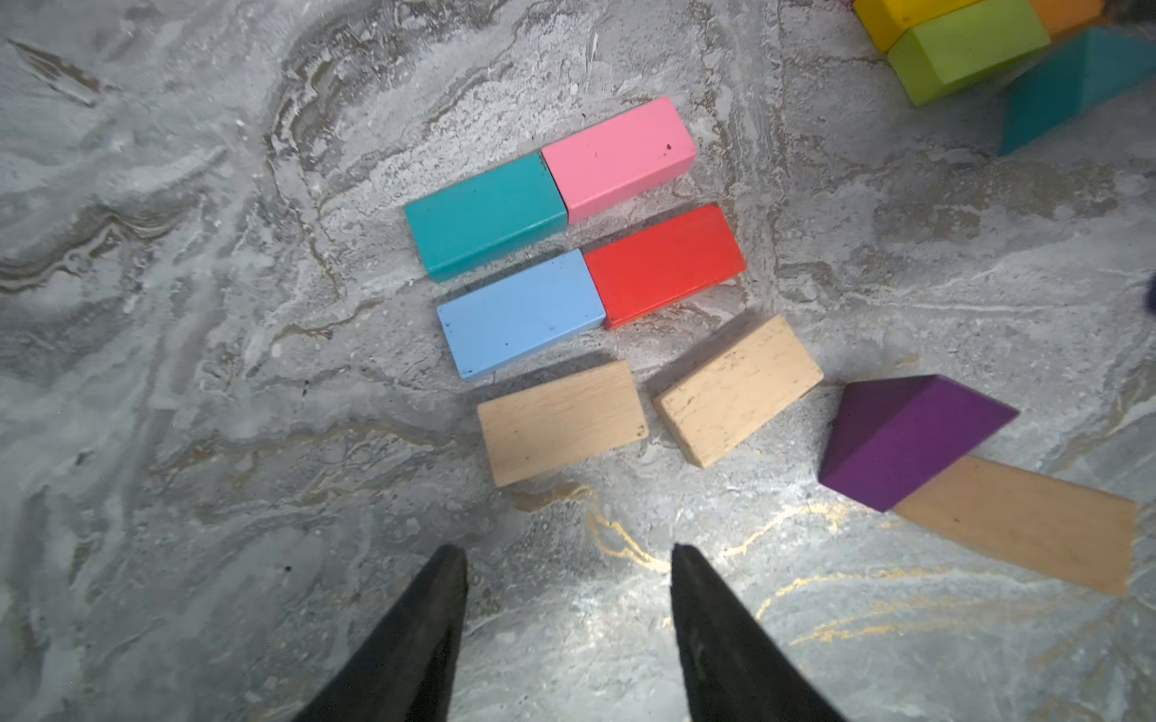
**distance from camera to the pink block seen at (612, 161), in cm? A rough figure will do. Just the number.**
17

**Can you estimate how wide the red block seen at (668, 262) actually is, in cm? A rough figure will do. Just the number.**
3

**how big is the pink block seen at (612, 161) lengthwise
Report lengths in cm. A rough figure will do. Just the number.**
6

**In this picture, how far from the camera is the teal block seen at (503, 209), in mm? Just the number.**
161

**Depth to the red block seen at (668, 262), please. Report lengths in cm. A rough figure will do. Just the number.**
16

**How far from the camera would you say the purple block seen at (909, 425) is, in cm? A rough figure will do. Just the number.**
14

